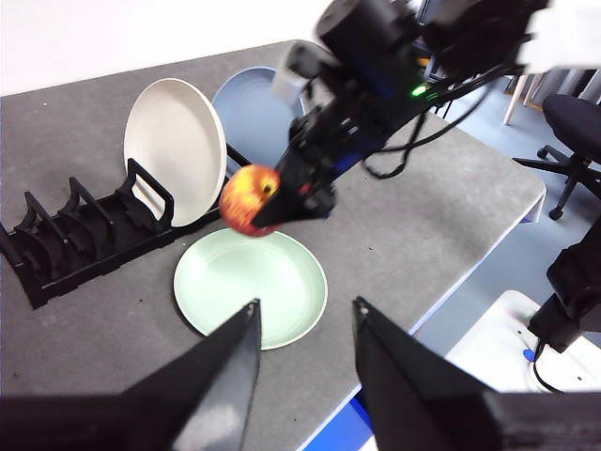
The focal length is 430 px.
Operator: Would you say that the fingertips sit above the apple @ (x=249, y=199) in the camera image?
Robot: no
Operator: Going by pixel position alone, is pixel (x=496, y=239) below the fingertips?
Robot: no
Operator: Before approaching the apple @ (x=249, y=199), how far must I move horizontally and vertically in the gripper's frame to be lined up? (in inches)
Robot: left by 2.3 in, down by 2.1 in
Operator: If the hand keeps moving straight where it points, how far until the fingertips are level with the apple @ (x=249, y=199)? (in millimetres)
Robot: approx. 303 mm
